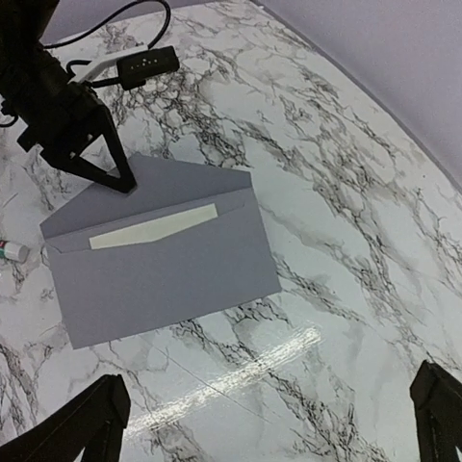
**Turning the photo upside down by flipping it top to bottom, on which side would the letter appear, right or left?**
left

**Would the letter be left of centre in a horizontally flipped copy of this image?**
no

